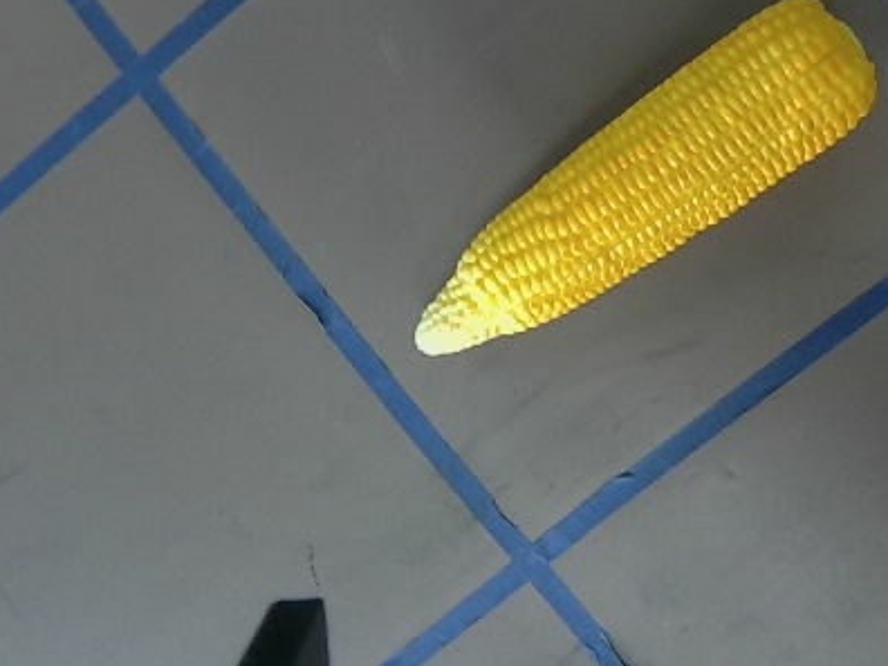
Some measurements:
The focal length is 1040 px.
The width of the yellow corn seen at (745, 113) is 4.7 cm.
The longest visible dimension of the yellow corn seen at (745, 113) is 18.1 cm.
The estimated depth of the yellow corn seen at (745, 113) from the camera is 33.7 cm.
